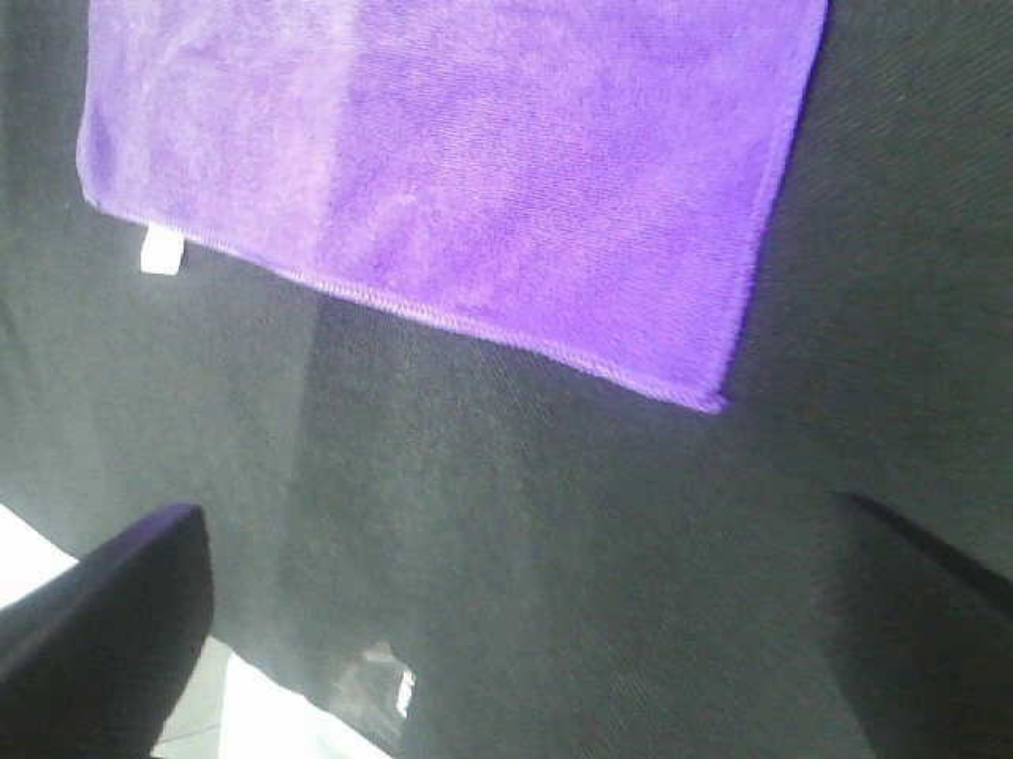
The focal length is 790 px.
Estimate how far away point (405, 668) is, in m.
0.31
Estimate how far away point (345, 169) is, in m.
0.29
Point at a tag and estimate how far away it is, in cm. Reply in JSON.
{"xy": [160, 249], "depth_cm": 35.2}
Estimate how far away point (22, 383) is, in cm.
42.6
